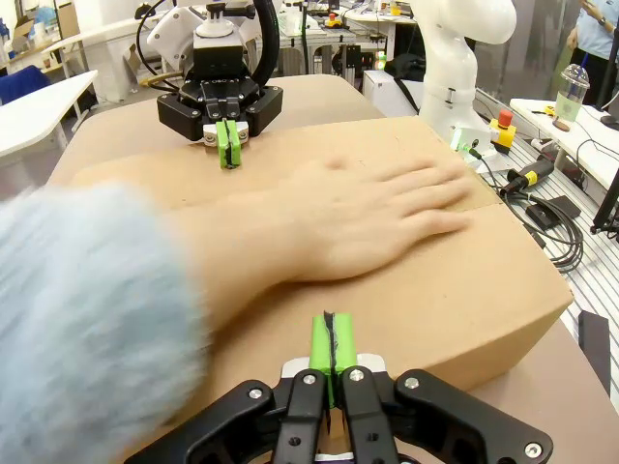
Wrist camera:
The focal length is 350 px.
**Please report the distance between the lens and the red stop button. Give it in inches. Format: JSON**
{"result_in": 29.5}

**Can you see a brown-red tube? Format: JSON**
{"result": false}

